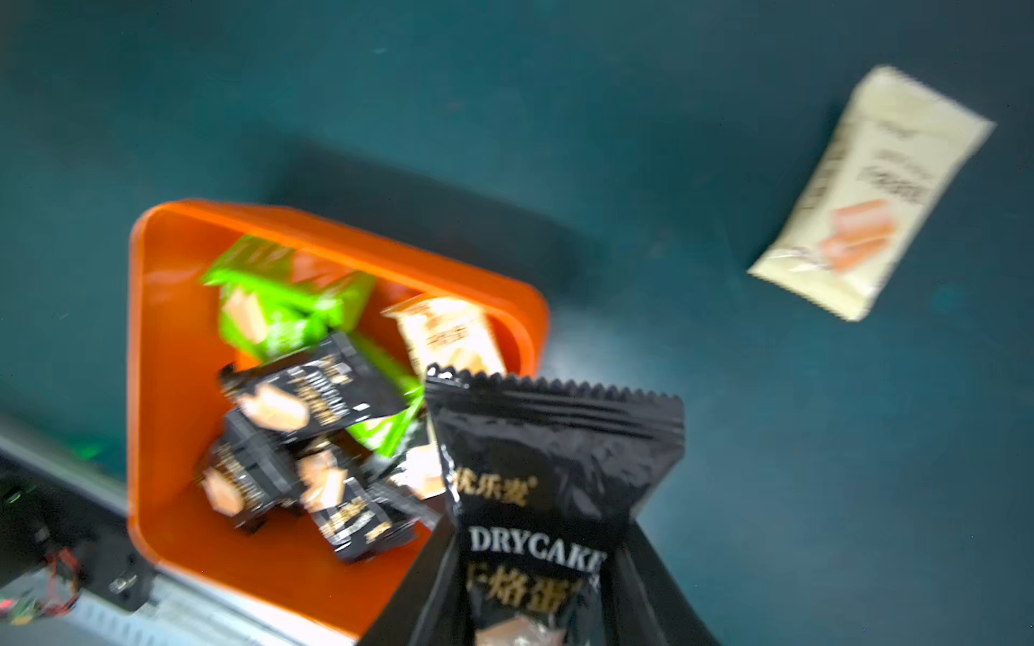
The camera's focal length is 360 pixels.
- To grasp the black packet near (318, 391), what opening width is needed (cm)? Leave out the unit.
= 4.3
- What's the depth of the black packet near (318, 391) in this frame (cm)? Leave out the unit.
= 18.1
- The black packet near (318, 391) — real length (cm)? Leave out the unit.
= 7.1
